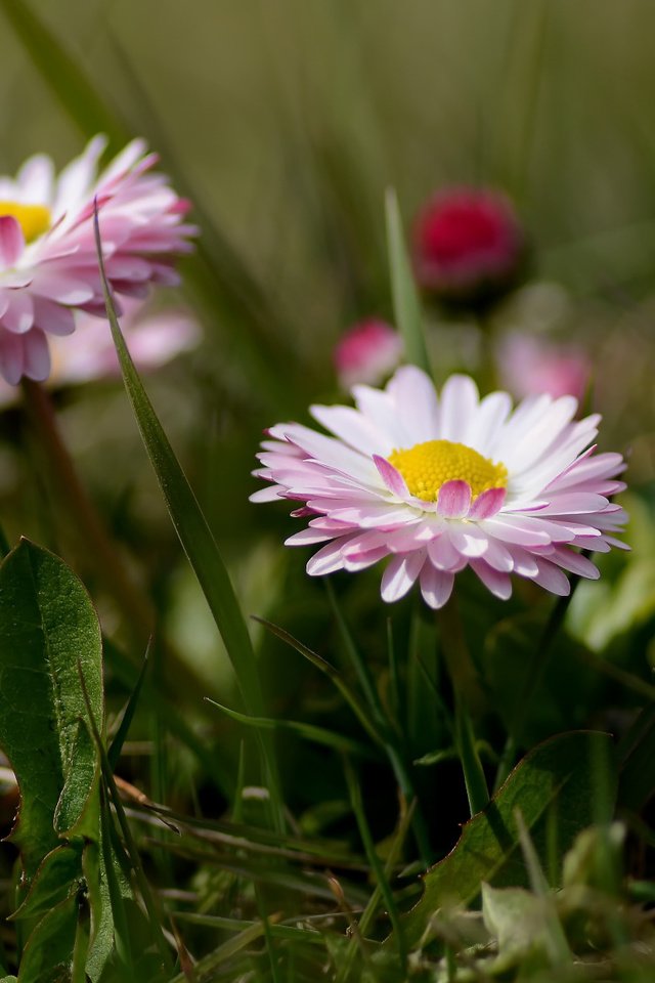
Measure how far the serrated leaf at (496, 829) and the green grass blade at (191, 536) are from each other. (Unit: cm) 3.9 centimeters.
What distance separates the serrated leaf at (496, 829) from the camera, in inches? 5.1 inches.
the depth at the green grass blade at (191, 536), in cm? 13.4 centimeters.
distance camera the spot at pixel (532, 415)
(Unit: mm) 155 millimeters.
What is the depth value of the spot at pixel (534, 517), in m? 0.135 meters.
